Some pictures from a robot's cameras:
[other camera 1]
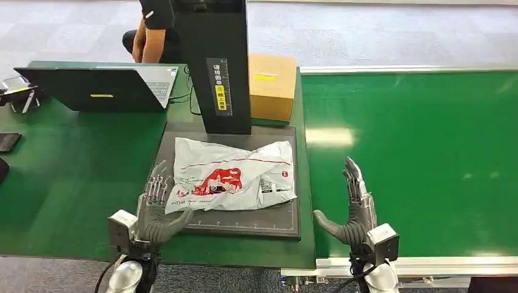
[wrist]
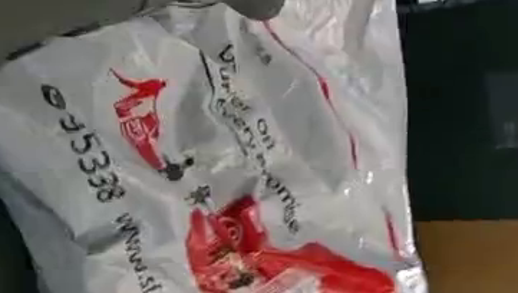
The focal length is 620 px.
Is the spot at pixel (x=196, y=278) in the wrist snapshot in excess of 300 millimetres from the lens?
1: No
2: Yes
1: No
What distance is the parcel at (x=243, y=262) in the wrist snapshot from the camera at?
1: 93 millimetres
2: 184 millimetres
2: 184 millimetres
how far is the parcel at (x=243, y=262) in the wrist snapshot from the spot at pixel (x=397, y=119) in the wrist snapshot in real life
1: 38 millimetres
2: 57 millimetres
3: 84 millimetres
3: 84 millimetres
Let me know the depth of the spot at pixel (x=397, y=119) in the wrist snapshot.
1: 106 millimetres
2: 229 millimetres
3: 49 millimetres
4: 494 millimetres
2: 229 millimetres
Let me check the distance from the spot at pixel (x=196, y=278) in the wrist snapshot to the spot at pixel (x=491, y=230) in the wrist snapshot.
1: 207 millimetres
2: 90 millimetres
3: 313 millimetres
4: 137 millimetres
3: 313 millimetres
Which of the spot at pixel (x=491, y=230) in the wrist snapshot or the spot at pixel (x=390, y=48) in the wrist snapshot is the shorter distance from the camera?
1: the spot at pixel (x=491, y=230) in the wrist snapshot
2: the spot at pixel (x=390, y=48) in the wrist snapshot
2: the spot at pixel (x=390, y=48) in the wrist snapshot
